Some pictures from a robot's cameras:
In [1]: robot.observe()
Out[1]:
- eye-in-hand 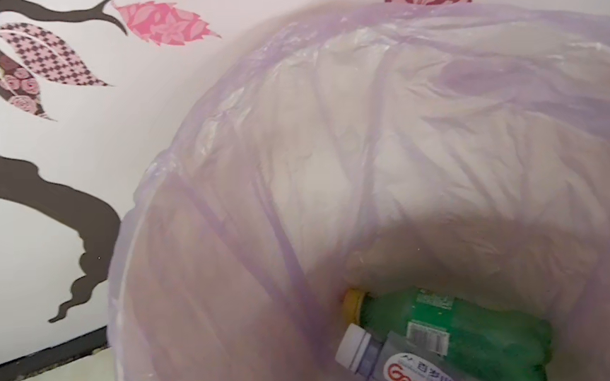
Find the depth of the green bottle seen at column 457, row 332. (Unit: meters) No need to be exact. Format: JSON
{"result_m": 0.42}
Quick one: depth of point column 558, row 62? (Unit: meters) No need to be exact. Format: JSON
{"result_m": 0.25}
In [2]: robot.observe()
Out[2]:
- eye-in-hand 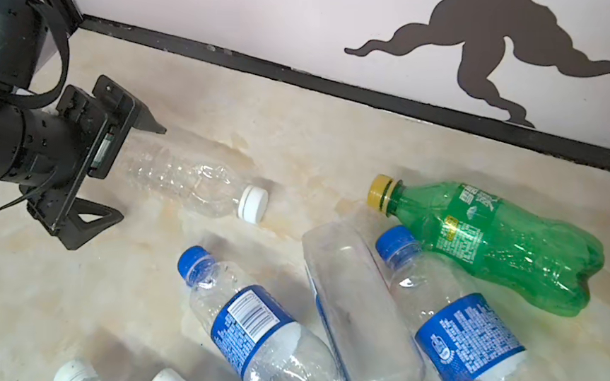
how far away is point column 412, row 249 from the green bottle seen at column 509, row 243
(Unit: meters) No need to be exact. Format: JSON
{"result_m": 0.07}
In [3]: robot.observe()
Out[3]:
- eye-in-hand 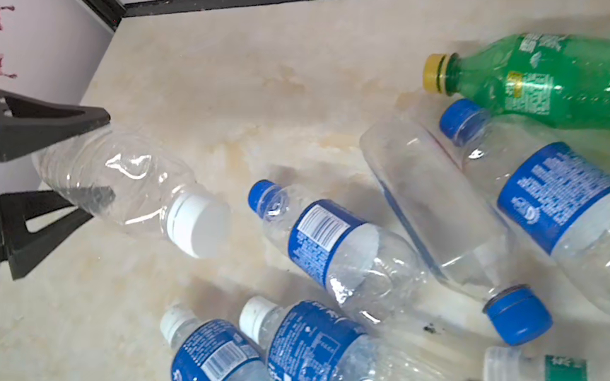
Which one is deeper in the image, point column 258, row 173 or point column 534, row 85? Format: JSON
{"result": "point column 258, row 173"}
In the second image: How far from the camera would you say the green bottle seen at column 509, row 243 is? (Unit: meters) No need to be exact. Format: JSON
{"result_m": 0.38}
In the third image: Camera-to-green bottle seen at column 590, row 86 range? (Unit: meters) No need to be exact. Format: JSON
{"result_m": 0.33}
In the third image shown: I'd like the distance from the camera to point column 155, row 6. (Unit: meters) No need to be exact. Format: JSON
{"result_m": 0.68}
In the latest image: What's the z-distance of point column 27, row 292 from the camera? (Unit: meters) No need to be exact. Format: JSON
{"result_m": 0.55}
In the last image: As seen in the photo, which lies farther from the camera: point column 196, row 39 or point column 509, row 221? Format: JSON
{"result": "point column 196, row 39"}
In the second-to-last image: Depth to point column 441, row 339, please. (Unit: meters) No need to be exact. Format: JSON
{"result_m": 0.35}
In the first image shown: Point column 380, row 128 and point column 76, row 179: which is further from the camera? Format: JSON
{"result": "point column 76, row 179"}
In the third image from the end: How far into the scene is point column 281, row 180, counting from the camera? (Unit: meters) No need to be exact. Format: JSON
{"result_m": 0.34}
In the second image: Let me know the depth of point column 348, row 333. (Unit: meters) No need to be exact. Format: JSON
{"result_m": 0.36}
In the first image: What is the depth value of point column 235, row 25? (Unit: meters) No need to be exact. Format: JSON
{"result_m": 0.36}
